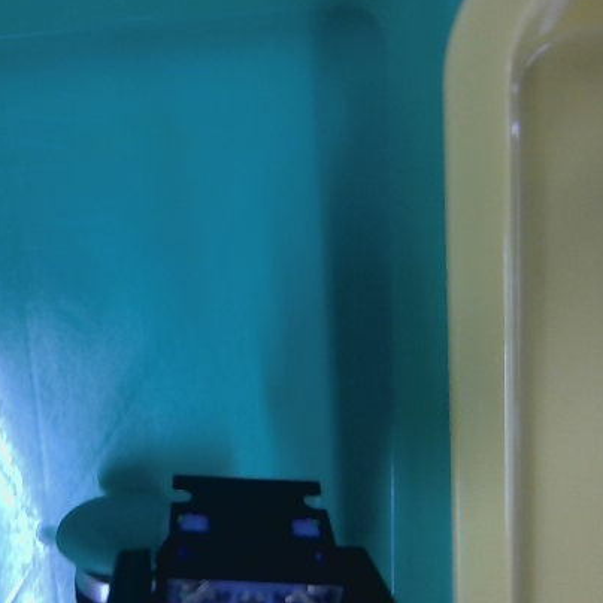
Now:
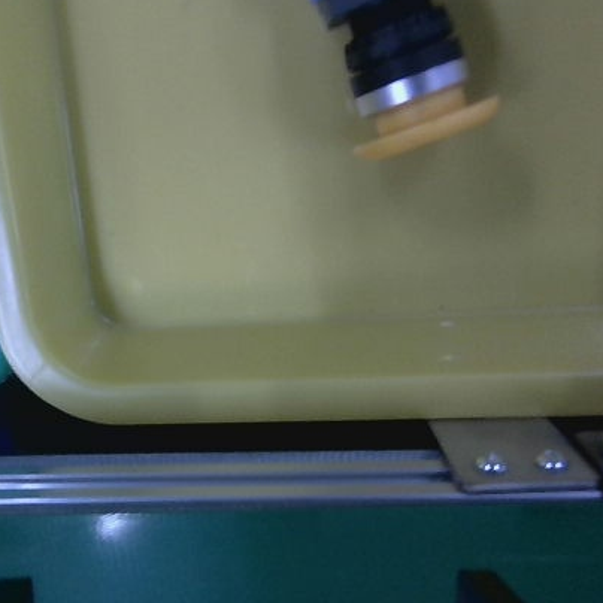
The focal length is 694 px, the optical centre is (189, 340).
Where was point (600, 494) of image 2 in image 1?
out of view
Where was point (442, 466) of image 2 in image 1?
out of view
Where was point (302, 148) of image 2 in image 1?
out of view
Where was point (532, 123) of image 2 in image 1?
out of view
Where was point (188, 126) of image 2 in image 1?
out of view
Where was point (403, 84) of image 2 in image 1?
out of view
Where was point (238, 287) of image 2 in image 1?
out of view
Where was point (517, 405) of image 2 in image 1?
out of view
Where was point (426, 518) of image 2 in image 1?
out of view
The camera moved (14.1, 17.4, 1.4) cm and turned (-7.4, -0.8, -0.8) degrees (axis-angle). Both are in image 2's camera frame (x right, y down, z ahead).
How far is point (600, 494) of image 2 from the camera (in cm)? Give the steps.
In image 1: out of view, so can't triangulate
Depth ~ 16.8 cm
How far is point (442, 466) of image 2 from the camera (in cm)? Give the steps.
In image 1: out of view, so can't triangulate
Depth ~ 18.5 cm
